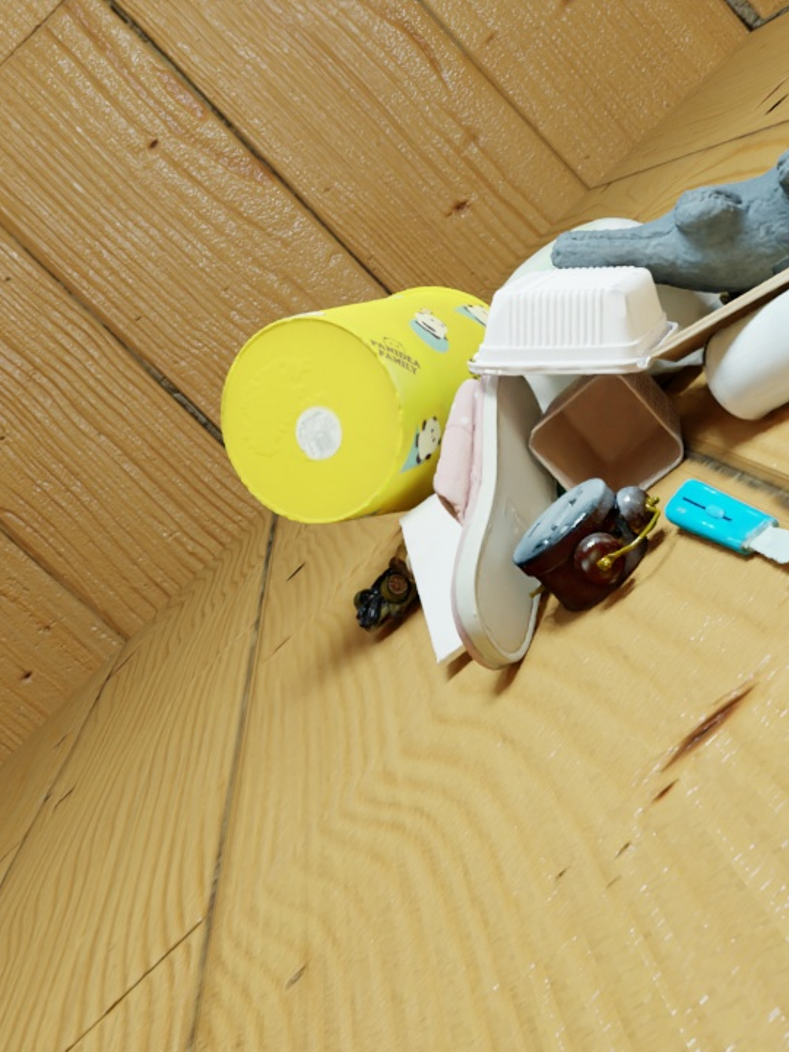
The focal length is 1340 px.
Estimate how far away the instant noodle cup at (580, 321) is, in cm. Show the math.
Opposite edges: (485, 328), (668, 323)
Physical size across the view ≈ 14.0 cm
Apparent size = √((668 − 485)² + (328 − 323)²) = 183 px
Distance = focal length × physical size ÷ apparent size = 1340 × 14.0 ÷ 183 = 102.5 cm
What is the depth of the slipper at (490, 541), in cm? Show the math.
Opposite edges: (483, 375), (518, 661)
Physical size across the view ≈ 21.0 cm
Apparent size = √((518 − 483)² + (661 − 375)²) = 288 px
Distance = focal length × physical size ÷ apparent size = 1340 × 21.0 ÷ 288 = 97.7 cm
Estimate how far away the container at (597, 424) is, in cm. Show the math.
Opposite edges: (529, 439), (683, 439)
Physical size across the view ≈ 11.9 cm
Apparent size = 683 − 529 = 154 px
Distance = focal length × physical size ÷ apparent size = 1340 × 11.9 ÷ 154 = 103.5 cm
